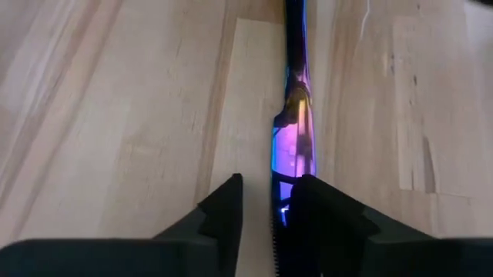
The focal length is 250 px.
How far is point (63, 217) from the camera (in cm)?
10.6
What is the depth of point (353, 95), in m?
0.128
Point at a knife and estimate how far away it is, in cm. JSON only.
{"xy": [293, 165], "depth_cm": 11.0}
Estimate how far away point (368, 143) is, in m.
0.121
